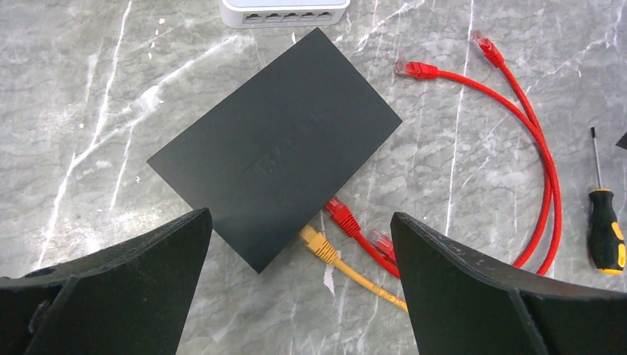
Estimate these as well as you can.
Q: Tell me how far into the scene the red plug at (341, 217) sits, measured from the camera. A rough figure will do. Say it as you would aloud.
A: Nine inches.
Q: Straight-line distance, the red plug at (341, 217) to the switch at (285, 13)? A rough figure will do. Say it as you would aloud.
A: Six inches.
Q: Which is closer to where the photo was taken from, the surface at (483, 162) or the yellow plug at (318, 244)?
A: The yellow plug at (318, 244).
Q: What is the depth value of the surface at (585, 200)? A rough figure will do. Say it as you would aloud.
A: Thirteen inches.
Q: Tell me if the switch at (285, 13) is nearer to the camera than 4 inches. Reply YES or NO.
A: NO.
